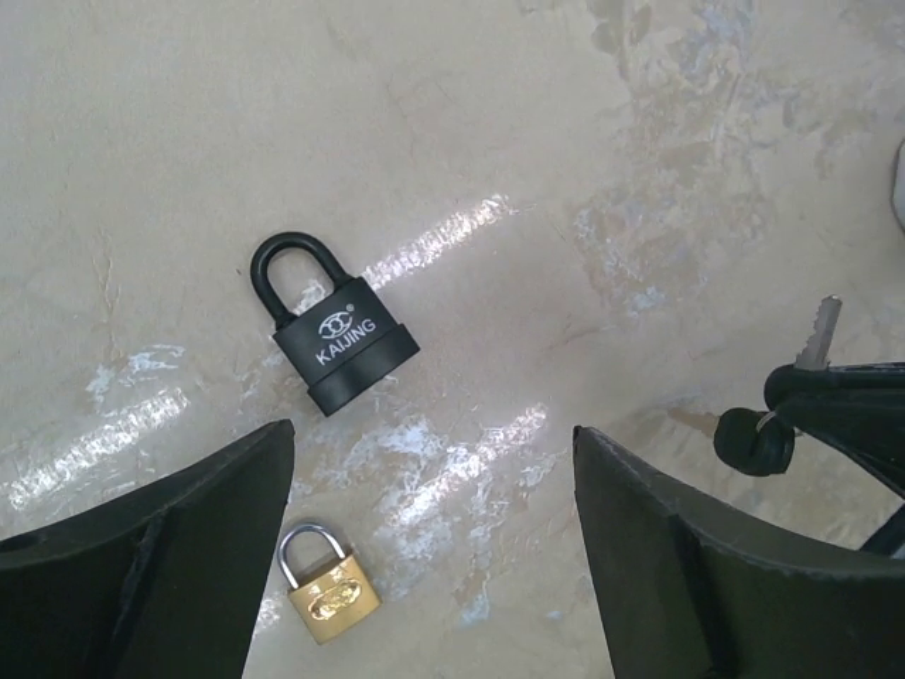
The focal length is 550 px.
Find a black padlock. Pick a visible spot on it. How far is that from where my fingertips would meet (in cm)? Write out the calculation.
Where the fingertips would meet: at (431, 435), depth: about 14.8 cm
Black padlock: at (347, 343), depth: about 26.2 cm
Ahead = object depth - fingertip depth = 26.2 - 14.8 = 11.4 cm
Right of the fingertips: about -4.6 cm
Down from the fingertips: about -2.5 cm
Total distance = sqrt(ahead^2 + right^2 + down^2) = sqrt(11.4^2 + (-4.6)^2 + (-2.5)^2) = 12.5 cm
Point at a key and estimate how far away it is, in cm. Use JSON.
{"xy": [812, 360], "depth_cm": 20.6}
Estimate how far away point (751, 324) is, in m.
0.35
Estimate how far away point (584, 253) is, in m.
0.32
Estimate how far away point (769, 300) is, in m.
0.36
